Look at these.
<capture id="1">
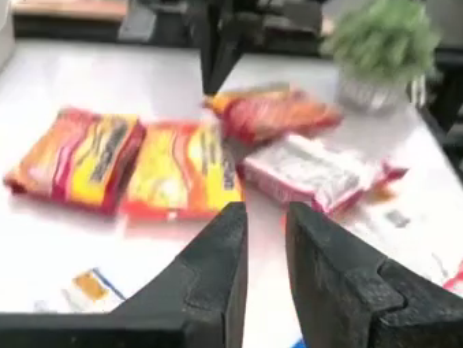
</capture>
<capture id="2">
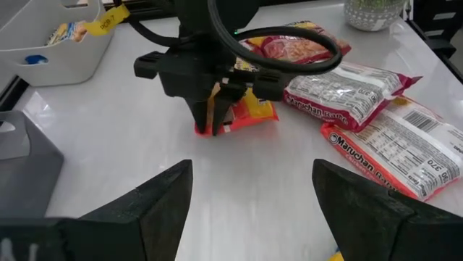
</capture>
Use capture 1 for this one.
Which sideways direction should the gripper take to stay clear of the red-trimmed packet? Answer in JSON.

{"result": "right"}

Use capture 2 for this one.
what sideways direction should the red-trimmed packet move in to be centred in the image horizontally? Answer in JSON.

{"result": "left"}

